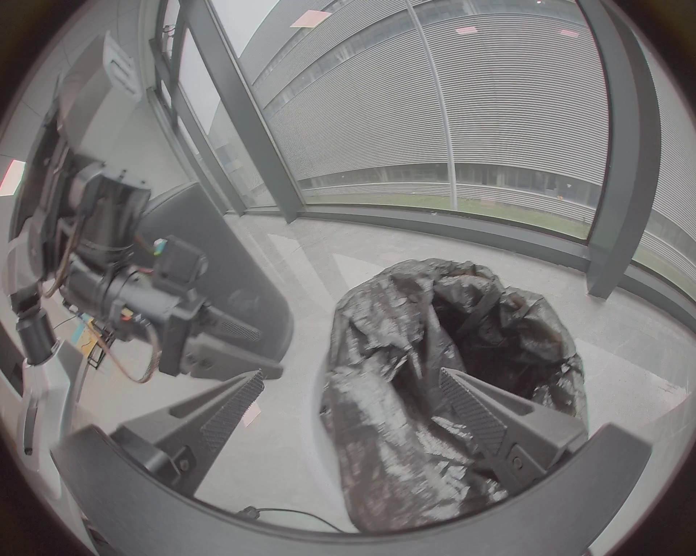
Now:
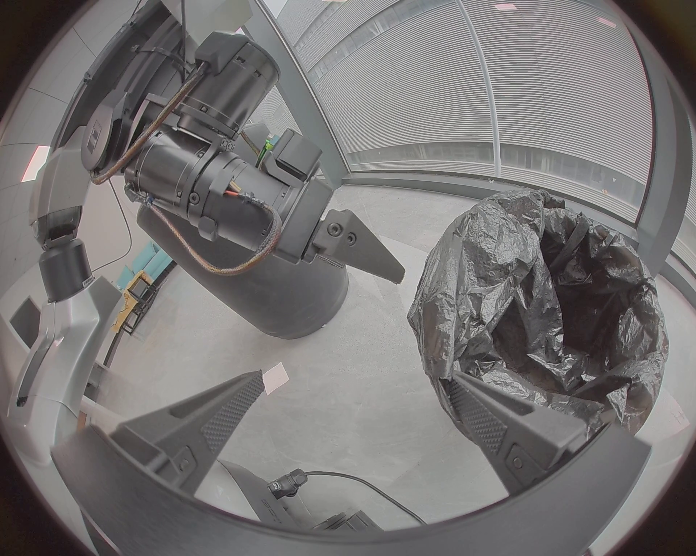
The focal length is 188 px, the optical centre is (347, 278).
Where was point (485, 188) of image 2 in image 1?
[427, 222]
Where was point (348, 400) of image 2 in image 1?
[294, 443]
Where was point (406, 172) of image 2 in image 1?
[355, 206]
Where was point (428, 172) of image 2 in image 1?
[375, 206]
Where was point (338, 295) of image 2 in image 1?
[281, 342]
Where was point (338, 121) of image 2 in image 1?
[290, 155]
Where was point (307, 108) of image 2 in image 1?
[261, 143]
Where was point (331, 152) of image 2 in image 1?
[286, 186]
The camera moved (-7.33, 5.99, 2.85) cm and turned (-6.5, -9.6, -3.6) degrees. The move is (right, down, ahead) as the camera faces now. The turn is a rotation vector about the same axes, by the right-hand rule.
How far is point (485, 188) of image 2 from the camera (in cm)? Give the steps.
Match in image 1: (427, 222)
Lens distortion: too large to triangulate
Depth ≈ 52.0 cm
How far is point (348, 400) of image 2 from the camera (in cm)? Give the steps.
Match in image 1: (294, 443)
Lens distortion: too large to triangulate
Depth ≈ 30.9 cm
